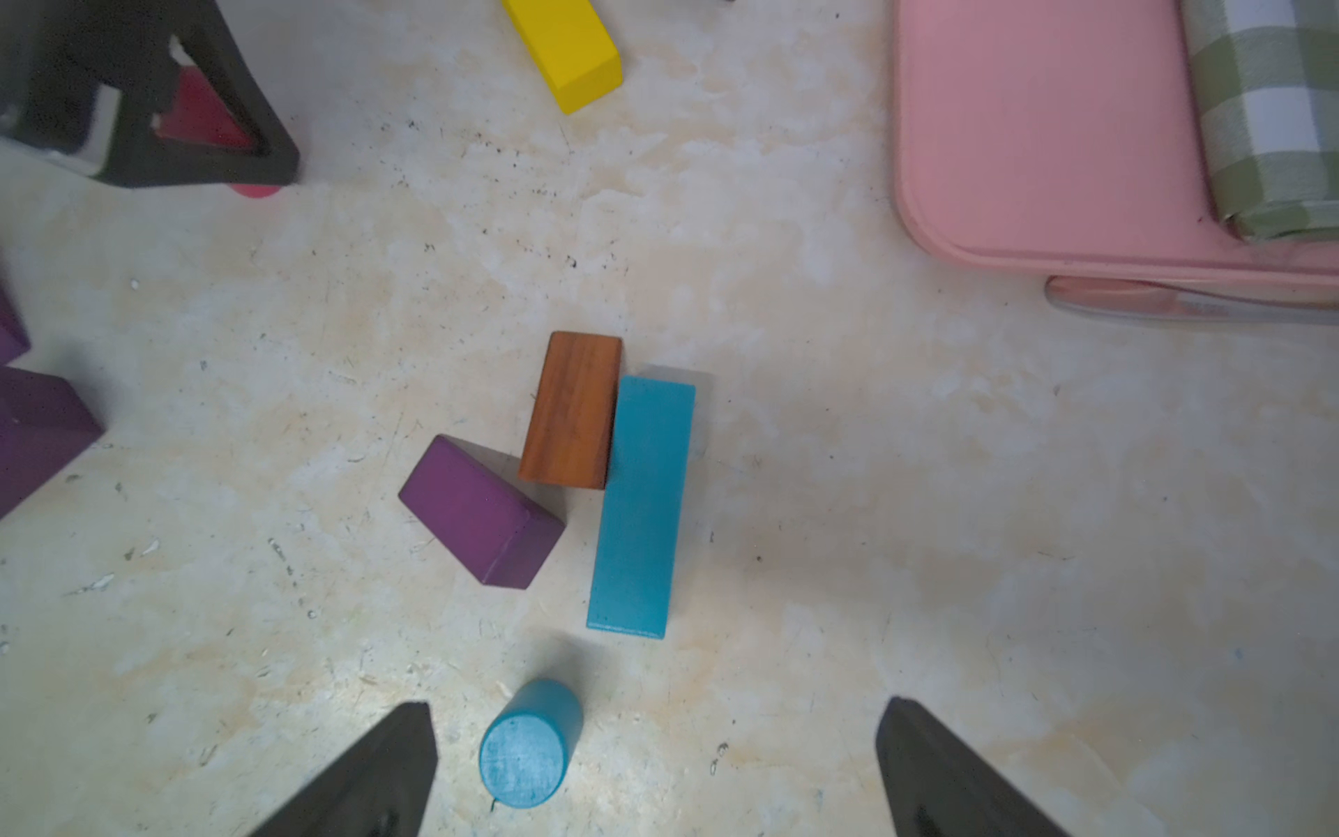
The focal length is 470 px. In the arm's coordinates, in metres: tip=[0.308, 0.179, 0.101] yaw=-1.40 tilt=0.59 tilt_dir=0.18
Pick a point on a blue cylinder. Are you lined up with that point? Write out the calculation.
Blue cylinder: at (532, 736)
Spot straight below the gripper: (663, 623)
Offset right in the image: about -0.042 m
Offset up in the image: about -0.030 m
Image right, in the arm's axes = (cos(yaw), sin(yaw)) = (cos(-1.40), sin(-1.40)) = (0.170, -0.985)
Image up, in the arm's axes = (-sin(yaw), cos(yaw)) = (0.985, 0.170)
Move = offset right * image right + offset up * image up = -0.042 * (0.170, -0.985) + (-0.030) * (0.985, 0.170) = (-0.037, 0.036) m
Target = tip + move = (0.308, 0.179) + (-0.037, 0.036) = (0.271, 0.215) m
Length of the move = sqrt((-0.037)^2 + 0.036^2) = 0.052 m
Lined up (within 0.02 m)? 0.052 >= 0.02, so no
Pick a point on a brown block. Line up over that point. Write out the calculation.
Brown block: at (565, 457)
Spot straight below the gripper: (663, 623)
Offset right in the image: about -0.036 m
Offset up in the image: about 0.055 m
Image right, in the arm's axes = (cos(yaw), sin(yaw)) = (cos(-1.40), sin(-1.40)) = (0.170, -0.985)
Image up, in the arm's axes = (-sin(yaw), cos(yaw)) = (0.985, 0.170)
Move = offset right * image right + offset up * image up = -0.036 * (0.170, -0.985) + 0.055 * (0.985, 0.170) = (0.048, 0.045) m
Target = tip + move = (0.308, 0.179) + (0.048, 0.045) = (0.356, 0.224) m
Length of the move = sqrt(0.048^2 + 0.045^2) = 0.066 m
Lined up to begin with (within 0.02 m)? 0.066 >= 0.02, so no
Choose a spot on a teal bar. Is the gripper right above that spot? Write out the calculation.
Teal bar: at (653, 413)
Spot straight below the gripper: (663, 623)
Offset right in the image: about -0.004 m
Offset up in the image: about 0.072 m
Image right, in the arm's axes = (cos(yaw), sin(yaw)) = (cos(-1.40), sin(-1.40)) = (0.170, -0.985)
Image up, in the arm's axes = (-sin(yaw), cos(yaw)) = (0.985, 0.170)
Move = offset right * image right + offset up * image up = -0.004 * (0.170, -0.985) + 0.072 * (0.985, 0.170) = (0.070, 0.016) m
Target = tip + move = (0.308, 0.179) + (0.070, 0.016) = (0.378, 0.195) m
Length of the move = sqrt(0.070^2 + 0.016^2) = 0.072 m
Lined up (within 0.02 m)? 0.072 >= 0.02, so no
